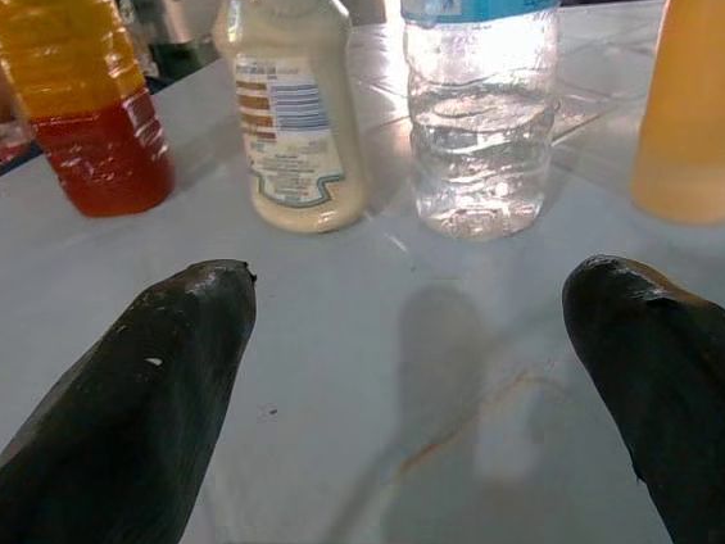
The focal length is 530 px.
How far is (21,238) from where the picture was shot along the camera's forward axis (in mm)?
291

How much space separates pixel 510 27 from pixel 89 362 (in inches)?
6.71

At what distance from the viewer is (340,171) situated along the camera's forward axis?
0.234m

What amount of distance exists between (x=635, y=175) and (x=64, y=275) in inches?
10.90

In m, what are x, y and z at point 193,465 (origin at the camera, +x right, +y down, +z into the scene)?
(-0.024, 0.028, 0.077)

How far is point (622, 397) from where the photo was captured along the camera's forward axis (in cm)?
8.2

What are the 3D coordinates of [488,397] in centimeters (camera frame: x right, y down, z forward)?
(4.0, 3.9, 16.4)

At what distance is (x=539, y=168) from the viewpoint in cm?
21.9

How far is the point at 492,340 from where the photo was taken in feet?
0.598

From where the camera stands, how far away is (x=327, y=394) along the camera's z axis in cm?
17.2

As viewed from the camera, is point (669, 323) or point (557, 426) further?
point (557, 426)

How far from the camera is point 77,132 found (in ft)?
0.892

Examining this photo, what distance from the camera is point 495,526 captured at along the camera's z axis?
13.2 cm

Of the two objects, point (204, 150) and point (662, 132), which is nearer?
point (662, 132)

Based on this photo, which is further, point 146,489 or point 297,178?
point 297,178

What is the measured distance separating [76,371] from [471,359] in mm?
133

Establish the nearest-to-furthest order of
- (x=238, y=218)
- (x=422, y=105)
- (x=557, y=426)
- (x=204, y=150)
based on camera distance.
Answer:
(x=557, y=426)
(x=422, y=105)
(x=238, y=218)
(x=204, y=150)

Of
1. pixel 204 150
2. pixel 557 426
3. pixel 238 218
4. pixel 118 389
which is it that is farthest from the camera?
pixel 204 150

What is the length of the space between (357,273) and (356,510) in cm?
10.5

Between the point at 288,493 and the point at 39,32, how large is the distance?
233mm

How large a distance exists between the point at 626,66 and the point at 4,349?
454 mm

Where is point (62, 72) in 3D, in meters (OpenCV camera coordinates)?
(-0.145, -0.097, 0.255)

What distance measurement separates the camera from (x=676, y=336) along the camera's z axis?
6.8 cm
